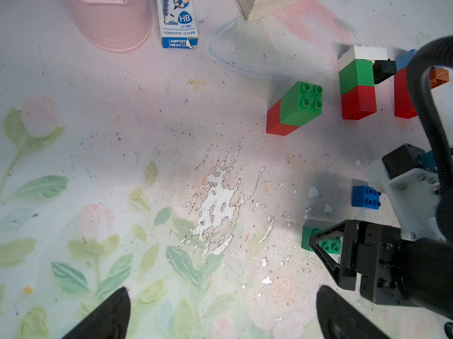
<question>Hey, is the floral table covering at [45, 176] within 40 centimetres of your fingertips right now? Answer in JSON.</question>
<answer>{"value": true}</answer>
